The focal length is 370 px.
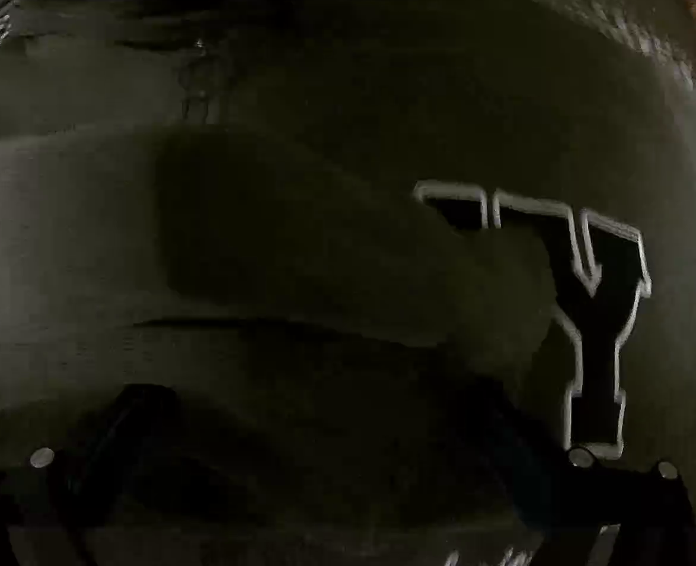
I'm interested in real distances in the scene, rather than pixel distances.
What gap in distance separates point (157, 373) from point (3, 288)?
0.067 m

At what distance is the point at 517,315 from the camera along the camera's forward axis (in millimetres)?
108

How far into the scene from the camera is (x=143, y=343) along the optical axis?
0.326ft

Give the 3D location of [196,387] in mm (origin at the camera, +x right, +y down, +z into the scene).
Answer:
(-44, 31, 99)

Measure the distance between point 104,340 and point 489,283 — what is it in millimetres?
123

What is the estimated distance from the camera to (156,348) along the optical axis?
0.100 meters

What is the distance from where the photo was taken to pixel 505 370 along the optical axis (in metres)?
0.105

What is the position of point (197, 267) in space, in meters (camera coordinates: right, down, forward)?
(-0.046, -0.005, 0.105)

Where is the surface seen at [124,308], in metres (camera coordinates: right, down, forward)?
(-0.070, 0.008, 0.100)

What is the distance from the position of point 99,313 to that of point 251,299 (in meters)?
0.052

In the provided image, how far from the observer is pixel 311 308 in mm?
105

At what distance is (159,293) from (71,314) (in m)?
0.034

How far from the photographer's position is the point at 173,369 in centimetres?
9.9

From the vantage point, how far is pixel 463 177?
11.4 cm

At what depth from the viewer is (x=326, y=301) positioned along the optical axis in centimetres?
10.5

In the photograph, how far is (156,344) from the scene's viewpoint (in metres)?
0.100
